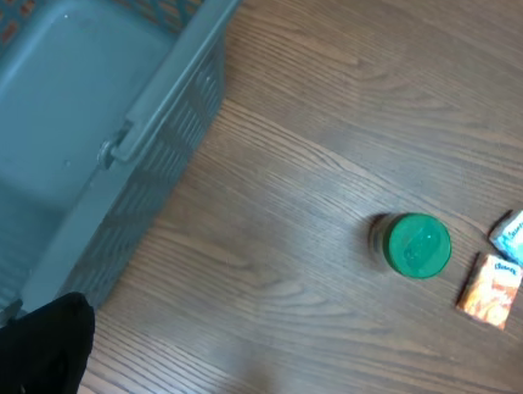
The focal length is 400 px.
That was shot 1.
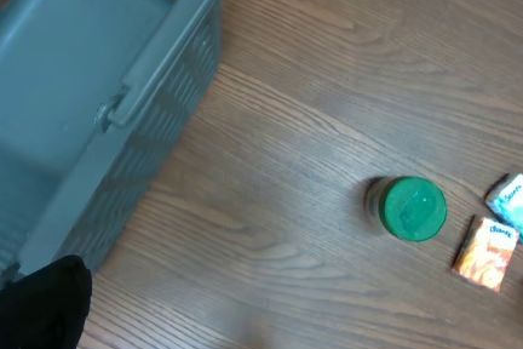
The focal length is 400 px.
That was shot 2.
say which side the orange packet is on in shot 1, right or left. Right.
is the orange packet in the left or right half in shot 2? Right.
